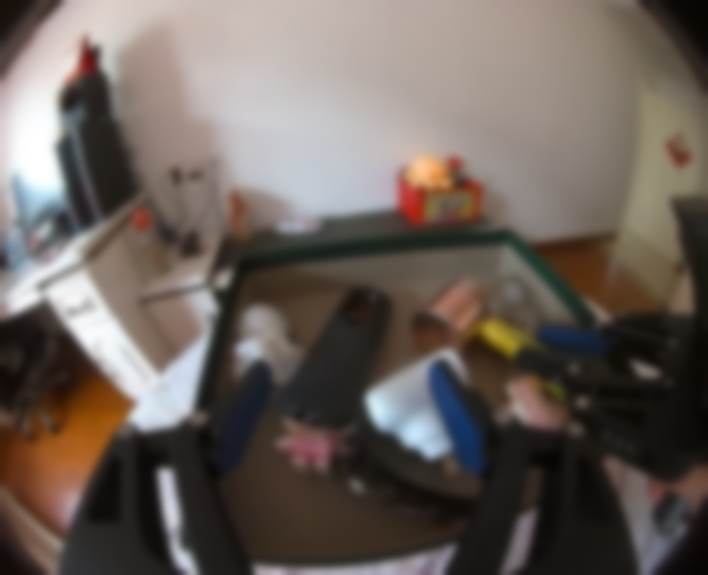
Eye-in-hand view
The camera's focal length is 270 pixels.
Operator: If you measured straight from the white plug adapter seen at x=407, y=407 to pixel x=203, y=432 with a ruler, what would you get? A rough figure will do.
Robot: about 10 cm
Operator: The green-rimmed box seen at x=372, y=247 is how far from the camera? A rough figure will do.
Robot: about 25 cm
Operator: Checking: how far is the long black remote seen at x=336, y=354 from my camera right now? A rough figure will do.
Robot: about 17 cm
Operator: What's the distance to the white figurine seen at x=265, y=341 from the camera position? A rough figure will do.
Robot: about 16 cm
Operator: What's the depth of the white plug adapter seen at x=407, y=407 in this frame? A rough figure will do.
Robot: about 13 cm
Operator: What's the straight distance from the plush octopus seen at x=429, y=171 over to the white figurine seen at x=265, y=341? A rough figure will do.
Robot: about 101 cm
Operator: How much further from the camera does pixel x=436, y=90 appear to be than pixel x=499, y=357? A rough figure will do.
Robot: about 72 cm
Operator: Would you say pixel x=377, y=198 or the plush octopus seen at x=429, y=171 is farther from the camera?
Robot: pixel x=377, y=198
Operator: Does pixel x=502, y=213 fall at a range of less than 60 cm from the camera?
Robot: no
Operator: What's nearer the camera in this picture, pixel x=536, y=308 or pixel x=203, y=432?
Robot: pixel x=203, y=432
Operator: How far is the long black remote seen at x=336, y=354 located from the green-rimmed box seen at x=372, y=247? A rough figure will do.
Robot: about 12 cm
